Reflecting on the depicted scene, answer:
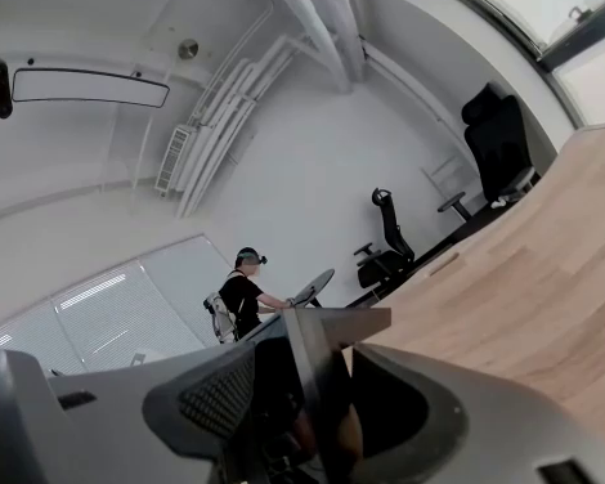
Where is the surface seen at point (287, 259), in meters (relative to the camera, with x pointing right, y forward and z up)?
(-0.204, 2.672, -0.240)

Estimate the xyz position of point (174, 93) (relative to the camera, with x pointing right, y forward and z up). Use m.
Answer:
(-1.505, 1.747, 1.785)

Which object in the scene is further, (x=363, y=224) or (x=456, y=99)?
(x=363, y=224)

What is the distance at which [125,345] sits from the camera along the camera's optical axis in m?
1.382

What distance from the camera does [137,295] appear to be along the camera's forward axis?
1.747 m

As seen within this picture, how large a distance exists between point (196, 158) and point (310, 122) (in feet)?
4.894

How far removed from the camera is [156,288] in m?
1.943

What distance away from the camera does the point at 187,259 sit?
96.58 inches

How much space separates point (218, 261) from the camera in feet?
9.122

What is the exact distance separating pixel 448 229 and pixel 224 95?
296.2 centimetres

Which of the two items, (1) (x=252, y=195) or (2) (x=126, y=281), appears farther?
(1) (x=252, y=195)

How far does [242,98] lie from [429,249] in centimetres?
273.8

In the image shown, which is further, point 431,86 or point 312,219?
point 312,219

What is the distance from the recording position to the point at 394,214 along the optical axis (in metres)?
1.695

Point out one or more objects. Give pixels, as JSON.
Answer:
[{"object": "telephone", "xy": [318, 389]}]

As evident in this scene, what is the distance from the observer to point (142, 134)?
187.6cm

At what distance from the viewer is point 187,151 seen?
2.065m

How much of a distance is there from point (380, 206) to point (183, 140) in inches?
91.28
